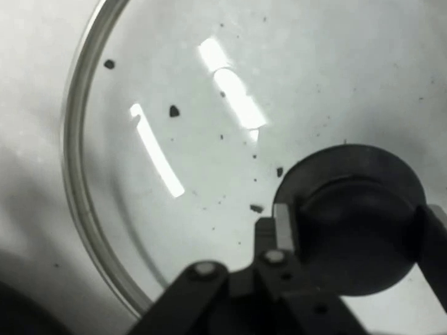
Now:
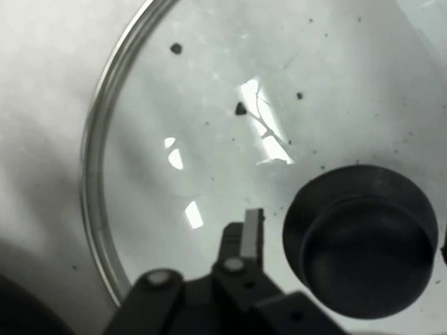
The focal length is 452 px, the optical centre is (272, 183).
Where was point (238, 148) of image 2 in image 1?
[176, 147]
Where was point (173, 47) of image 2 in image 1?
[106, 63]
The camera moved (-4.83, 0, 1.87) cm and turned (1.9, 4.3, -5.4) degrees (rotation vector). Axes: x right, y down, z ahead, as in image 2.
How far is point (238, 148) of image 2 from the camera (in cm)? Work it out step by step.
Same point in image 1: (176, 147)
Lens distortion: small
Without the rotation = (176, 147) rotated by (-1.9, -4.3, 5.4) degrees = (143, 151)
Disparity in x = 143 − 238 = -95 px
Pixels from centre = 143 − 272 = -129 px
Depth = (focal length × move right − pixels from centre × move ahead) / disparity = (452 × (-4.83) − (-129) × 1.87) / (-95) = (-2183.16 − (-241.23)) / (-95) = -1941.93 / (-95) = 20.4 cm
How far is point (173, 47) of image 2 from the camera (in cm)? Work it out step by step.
Same point in image 1: (106, 63)
Lens distortion: small
Without the rotation = (106, 63) rotated by (-1.9, -4.3, 5.4) degrees = (80, 59)
Disparity in x = 80 − 173 = -93 px
Pixels from centre = 80 − 272 = -192 px
Depth = (focal length × move right − pixels from centre × move ahead) / disparity = (452 × (-4.83) − (-192) × 1.87) / (-93) = (-2183.16 − (-359.04)) / (-93) = -1824.12 / (-93) = 19.6 cm
